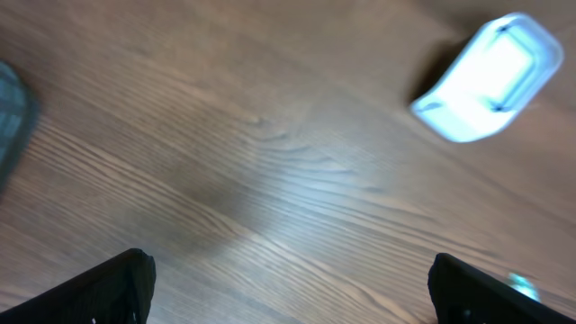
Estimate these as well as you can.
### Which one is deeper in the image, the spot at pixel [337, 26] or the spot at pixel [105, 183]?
The spot at pixel [337, 26]

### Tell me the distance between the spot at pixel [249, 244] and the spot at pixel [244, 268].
0.029 m

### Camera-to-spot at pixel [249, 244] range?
0.345 m

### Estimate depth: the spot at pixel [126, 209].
0.323 m

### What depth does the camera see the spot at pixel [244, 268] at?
0.342 m

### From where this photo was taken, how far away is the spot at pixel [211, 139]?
0.345 m

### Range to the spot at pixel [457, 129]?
0.369 m

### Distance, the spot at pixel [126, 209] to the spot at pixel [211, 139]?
0.121 m

